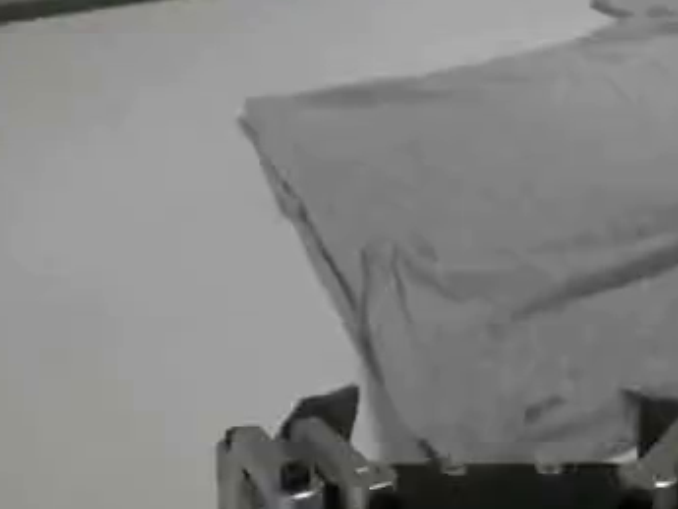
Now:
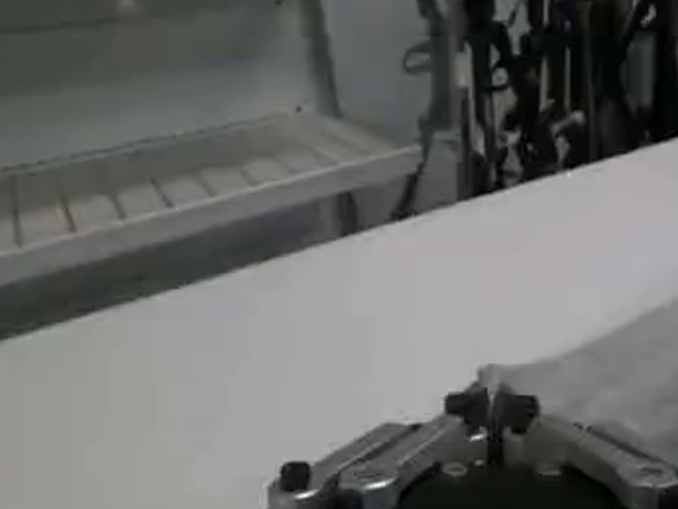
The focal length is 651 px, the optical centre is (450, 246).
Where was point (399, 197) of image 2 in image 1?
out of view
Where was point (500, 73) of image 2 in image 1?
out of view
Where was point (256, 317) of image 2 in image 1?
[235, 22]
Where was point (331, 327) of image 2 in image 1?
[284, 35]
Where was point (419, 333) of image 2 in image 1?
[343, 45]
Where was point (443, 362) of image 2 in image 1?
[349, 65]
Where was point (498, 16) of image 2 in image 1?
out of view
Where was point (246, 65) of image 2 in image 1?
out of view
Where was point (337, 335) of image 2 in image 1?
[286, 40]
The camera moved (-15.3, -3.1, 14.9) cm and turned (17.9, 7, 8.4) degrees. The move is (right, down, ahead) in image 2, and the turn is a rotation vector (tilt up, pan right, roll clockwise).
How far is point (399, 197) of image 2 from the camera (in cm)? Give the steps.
In image 1: out of view, so can't triangulate
Depth by eye: about 143.2 cm
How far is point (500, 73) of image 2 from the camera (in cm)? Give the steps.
In image 1: out of view, so can't triangulate
Depth by eye: about 118.2 cm
